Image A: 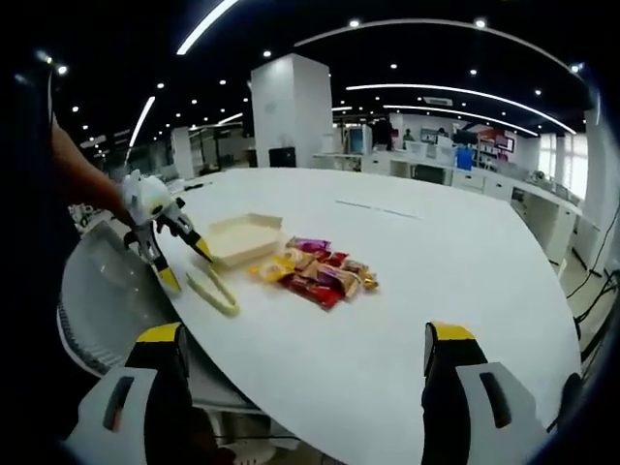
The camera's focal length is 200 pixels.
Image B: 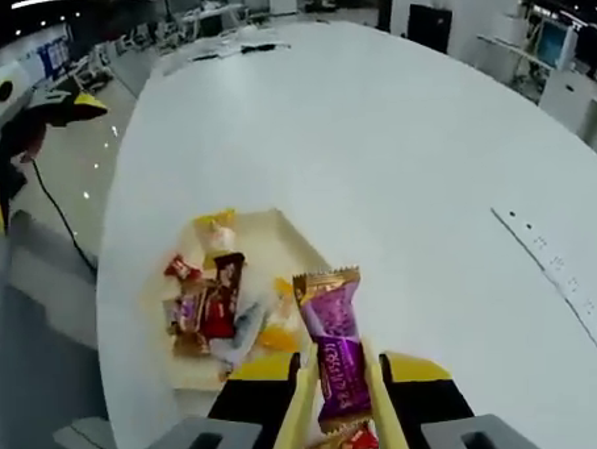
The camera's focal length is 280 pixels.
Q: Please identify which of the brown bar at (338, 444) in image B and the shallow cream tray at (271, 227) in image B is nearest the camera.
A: the brown bar
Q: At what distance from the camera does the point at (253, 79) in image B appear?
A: 72.3 centimetres
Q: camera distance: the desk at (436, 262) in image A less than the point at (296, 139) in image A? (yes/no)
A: yes
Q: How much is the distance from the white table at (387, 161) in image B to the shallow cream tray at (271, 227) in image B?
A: 22.2 centimetres
